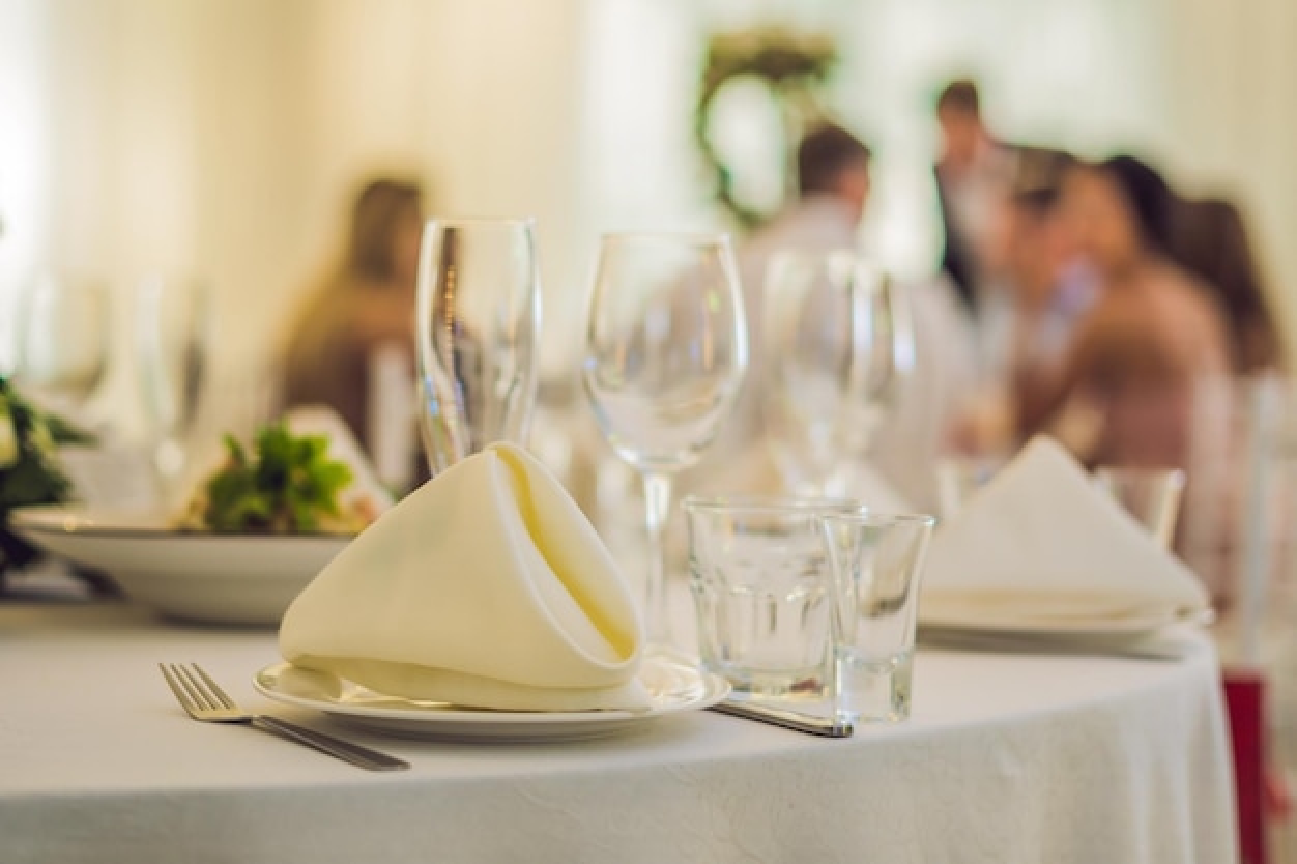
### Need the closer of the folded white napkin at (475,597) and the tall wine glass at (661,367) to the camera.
folded white napkin

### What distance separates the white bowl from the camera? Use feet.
5

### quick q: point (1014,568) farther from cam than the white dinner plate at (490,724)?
Yep.

